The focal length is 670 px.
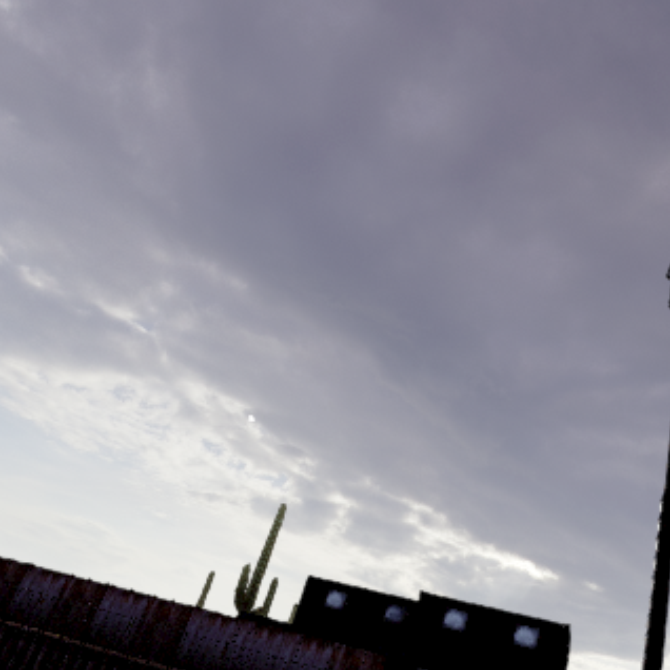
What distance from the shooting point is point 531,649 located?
23992mm

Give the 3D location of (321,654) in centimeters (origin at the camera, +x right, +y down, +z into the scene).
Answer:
(-42, 1175, 2411)

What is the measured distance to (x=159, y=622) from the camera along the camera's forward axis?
26796mm

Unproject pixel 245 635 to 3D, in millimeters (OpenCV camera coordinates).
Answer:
(-3240, 11437, 25418)

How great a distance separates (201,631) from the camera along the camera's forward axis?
26.1m

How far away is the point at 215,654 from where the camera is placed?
25388 millimetres

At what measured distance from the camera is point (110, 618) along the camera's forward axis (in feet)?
90.4

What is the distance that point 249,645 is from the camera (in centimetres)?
2513

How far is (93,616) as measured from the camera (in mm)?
27838

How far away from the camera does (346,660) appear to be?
23691mm

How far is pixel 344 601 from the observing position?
2983cm

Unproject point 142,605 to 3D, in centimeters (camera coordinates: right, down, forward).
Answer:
(-741, 1087, 2744)
